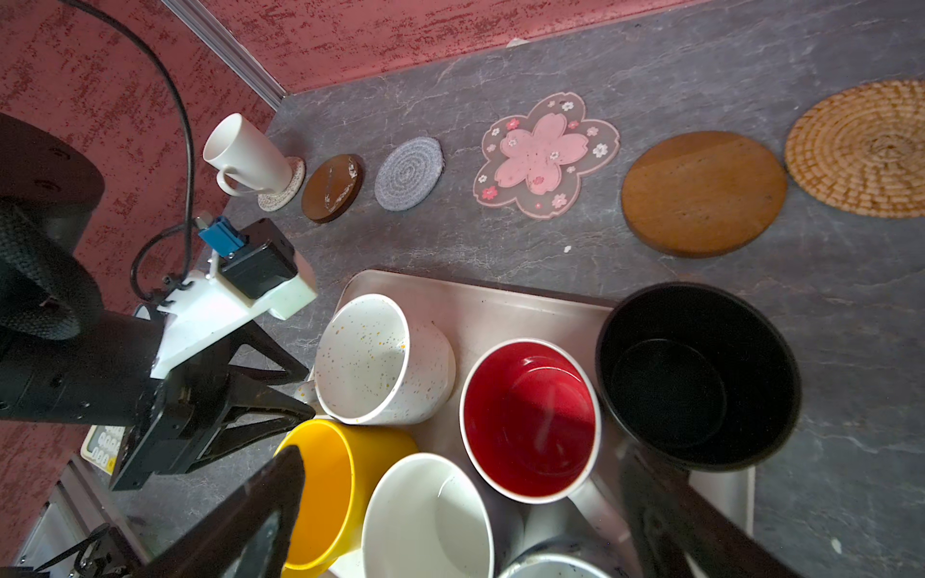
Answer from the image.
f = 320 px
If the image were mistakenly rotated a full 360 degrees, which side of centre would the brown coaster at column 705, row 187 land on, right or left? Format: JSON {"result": "right"}
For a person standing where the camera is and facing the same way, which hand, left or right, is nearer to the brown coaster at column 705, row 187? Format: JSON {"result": "right"}
